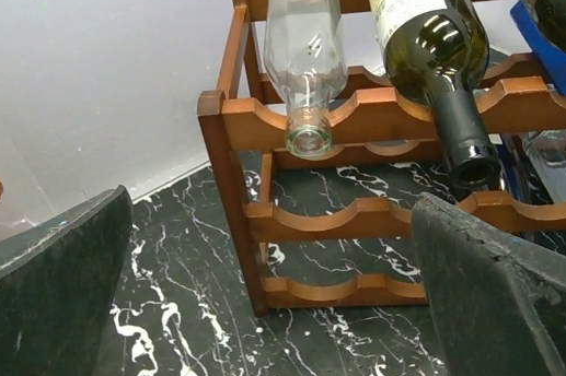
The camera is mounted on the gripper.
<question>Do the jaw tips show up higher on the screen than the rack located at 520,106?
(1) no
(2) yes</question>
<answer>(1)</answer>
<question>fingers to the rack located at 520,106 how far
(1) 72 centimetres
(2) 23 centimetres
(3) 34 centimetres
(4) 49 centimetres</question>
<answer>(2)</answer>
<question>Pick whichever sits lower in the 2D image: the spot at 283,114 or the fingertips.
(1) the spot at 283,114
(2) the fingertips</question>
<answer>(2)</answer>
